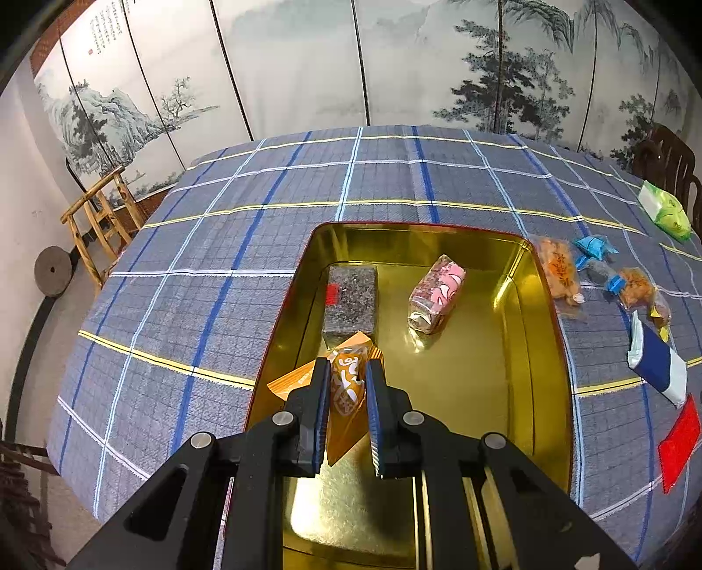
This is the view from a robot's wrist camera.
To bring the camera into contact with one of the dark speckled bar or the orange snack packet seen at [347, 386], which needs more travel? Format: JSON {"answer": "the dark speckled bar"}
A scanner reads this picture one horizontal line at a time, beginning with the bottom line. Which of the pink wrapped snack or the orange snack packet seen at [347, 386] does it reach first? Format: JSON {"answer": "the orange snack packet"}
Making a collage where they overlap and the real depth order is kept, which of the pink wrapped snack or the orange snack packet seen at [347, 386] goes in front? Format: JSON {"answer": "the orange snack packet"}
